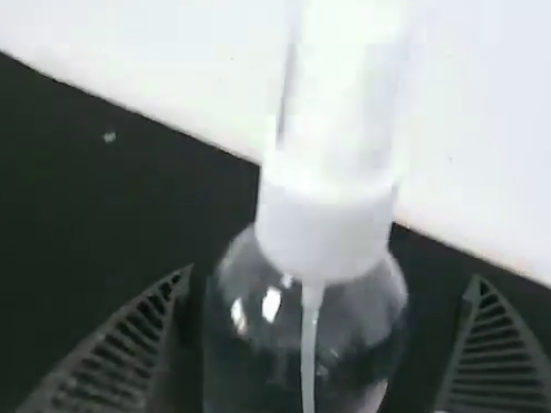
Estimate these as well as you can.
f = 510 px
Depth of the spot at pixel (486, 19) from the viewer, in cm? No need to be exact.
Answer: 21 cm
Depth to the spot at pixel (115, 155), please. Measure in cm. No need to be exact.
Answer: 27 cm
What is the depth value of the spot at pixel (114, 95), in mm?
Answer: 320 mm
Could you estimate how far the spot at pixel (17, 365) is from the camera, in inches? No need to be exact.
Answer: 7 in
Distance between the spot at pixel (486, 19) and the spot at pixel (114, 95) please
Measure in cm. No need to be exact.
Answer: 22 cm
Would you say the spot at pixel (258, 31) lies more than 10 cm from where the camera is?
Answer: yes
